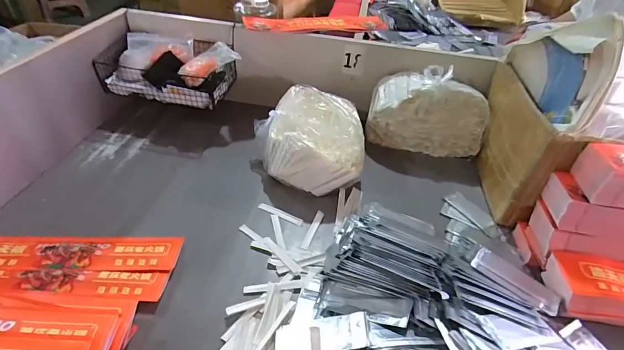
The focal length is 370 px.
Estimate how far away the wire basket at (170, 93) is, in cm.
84.5
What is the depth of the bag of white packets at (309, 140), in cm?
77.5
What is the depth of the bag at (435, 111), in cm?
83.9
